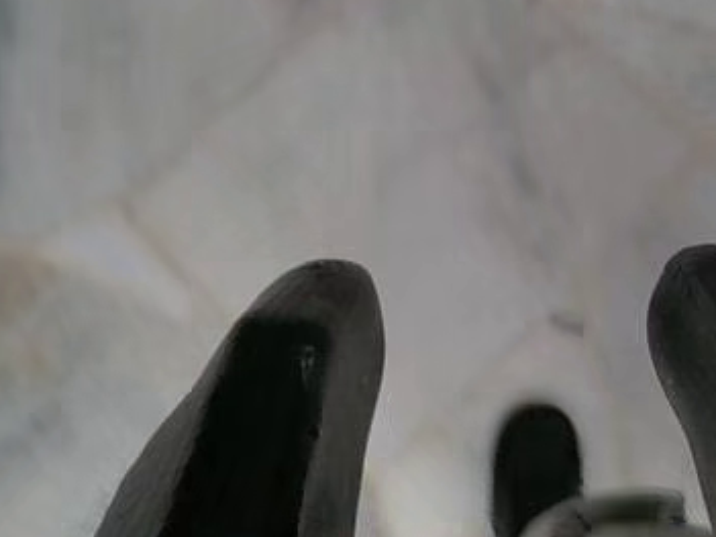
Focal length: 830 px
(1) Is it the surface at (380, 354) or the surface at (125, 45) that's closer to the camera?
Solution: surface at (380, 354)
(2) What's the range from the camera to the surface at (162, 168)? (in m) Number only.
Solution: 0.719
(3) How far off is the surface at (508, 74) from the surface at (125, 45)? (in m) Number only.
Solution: 0.333
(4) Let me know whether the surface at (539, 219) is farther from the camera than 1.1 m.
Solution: No.
